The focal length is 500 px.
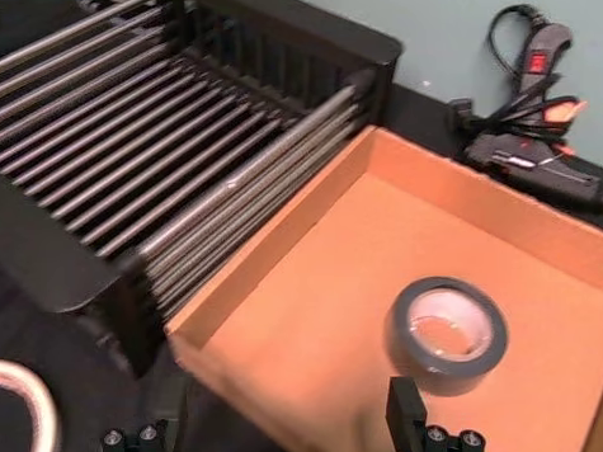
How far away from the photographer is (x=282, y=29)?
35.5 centimetres

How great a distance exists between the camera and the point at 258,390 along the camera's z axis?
0.863ft

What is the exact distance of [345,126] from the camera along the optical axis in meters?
0.34

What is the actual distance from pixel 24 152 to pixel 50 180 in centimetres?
4.5

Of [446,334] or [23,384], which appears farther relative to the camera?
[446,334]

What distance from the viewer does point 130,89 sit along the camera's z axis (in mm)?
419

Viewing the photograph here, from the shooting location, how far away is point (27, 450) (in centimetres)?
23.5

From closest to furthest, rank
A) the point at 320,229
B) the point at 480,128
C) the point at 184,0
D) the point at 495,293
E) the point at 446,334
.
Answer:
1. the point at 446,334
2. the point at 495,293
3. the point at 320,229
4. the point at 480,128
5. the point at 184,0

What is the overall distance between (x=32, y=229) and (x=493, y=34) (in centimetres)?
34.0

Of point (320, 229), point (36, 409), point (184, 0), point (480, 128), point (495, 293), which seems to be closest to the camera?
point (36, 409)

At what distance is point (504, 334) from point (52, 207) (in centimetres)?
29.0

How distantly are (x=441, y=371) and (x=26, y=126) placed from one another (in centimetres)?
32.8

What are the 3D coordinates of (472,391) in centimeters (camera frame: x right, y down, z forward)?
(9.2, 8.9, 27.0)

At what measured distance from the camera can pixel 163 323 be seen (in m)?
0.27

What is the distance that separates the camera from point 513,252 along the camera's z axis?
13.18 inches

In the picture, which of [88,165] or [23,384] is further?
[88,165]

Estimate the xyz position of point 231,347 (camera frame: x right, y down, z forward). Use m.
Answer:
(-0.040, 0.069, 0.279)

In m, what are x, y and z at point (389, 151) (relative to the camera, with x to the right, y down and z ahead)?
(0.060, -0.052, 0.355)

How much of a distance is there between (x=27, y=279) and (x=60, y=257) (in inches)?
0.63

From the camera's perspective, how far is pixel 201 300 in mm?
251

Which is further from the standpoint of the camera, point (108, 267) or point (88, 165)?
point (88, 165)

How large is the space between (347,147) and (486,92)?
0.502 feet

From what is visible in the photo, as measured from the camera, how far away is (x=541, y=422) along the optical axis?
261 millimetres
